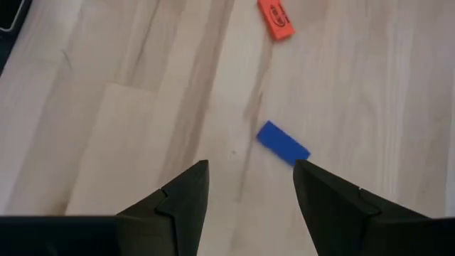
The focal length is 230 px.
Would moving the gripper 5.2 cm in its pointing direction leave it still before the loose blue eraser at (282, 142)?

yep

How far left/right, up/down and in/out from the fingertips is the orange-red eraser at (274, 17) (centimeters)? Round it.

3 to the right / 8 up / 15 forward

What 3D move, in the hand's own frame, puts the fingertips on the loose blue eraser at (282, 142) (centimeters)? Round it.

4 to the right / 3 down / 9 forward

